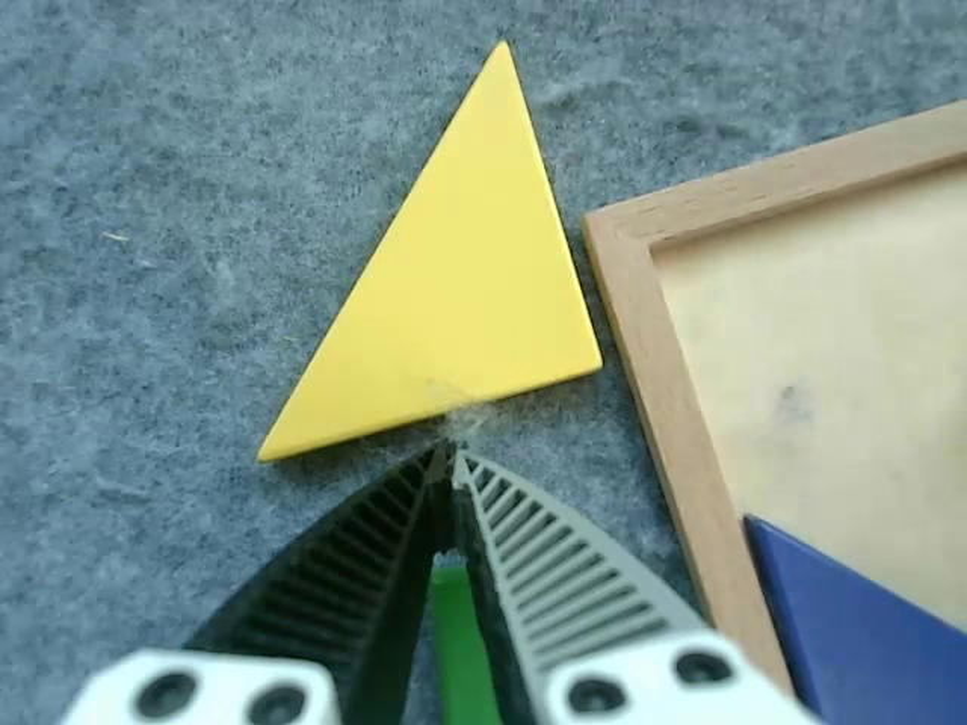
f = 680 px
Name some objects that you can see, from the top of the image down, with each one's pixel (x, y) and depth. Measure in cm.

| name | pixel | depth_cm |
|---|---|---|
| yellow triangle | [470, 293] | 13.0 |
| wooden tray | [790, 330] | 13.2 |
| blue triangle | [857, 653] | 11.9 |
| green block | [467, 694] | 12.3 |

